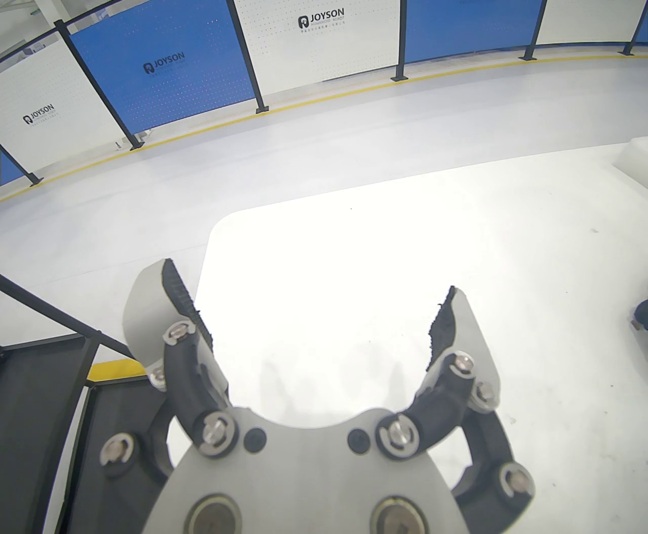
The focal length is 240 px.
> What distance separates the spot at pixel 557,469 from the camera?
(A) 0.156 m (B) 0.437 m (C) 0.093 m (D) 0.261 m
A
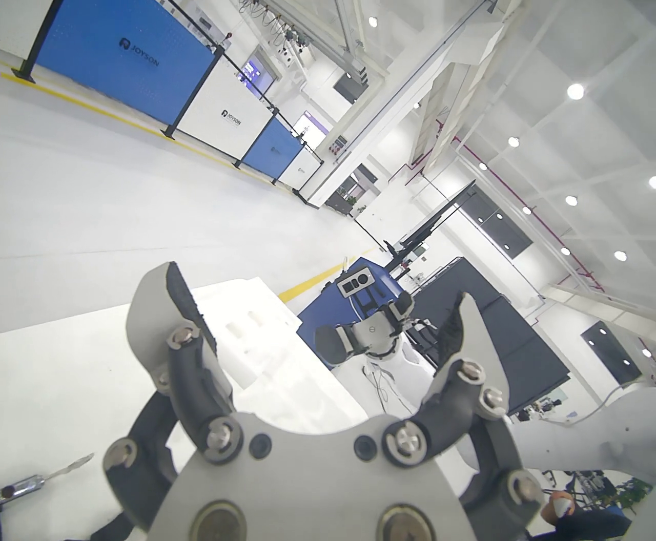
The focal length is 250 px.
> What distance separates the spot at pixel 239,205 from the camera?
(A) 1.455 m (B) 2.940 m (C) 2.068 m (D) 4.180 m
B
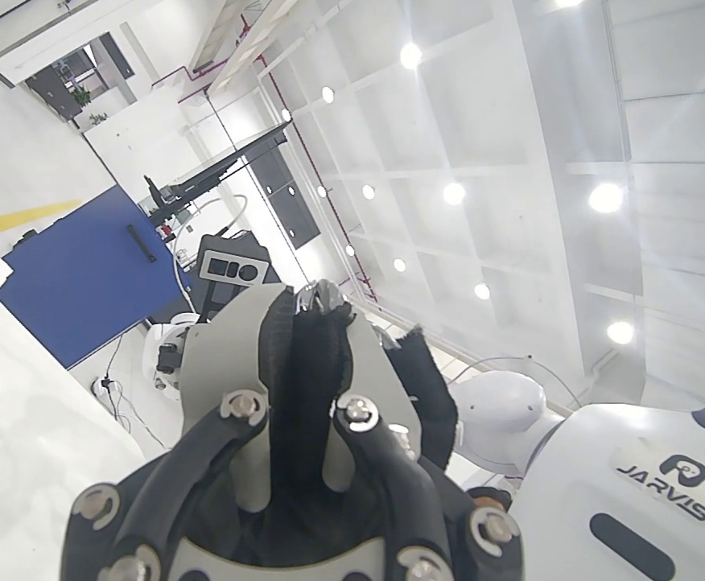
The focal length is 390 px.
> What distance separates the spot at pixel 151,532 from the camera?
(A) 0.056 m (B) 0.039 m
A
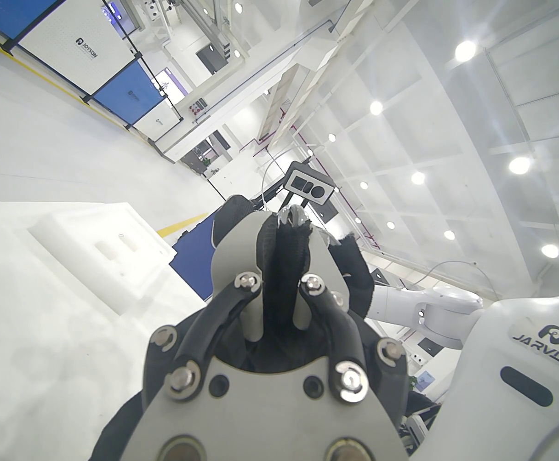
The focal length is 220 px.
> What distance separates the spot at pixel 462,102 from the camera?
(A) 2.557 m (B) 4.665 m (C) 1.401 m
A
